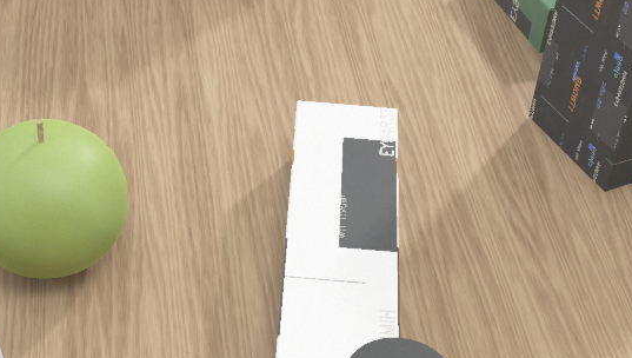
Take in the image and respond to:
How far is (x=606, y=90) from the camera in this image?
598mm

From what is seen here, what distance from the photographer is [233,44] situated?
2.269 ft

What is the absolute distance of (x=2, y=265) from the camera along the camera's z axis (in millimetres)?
527

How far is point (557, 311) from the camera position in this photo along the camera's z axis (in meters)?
0.558

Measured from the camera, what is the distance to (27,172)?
1.673ft

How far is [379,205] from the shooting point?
0.548 meters

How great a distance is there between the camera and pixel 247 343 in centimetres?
53.0

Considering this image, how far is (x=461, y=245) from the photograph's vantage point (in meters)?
0.585

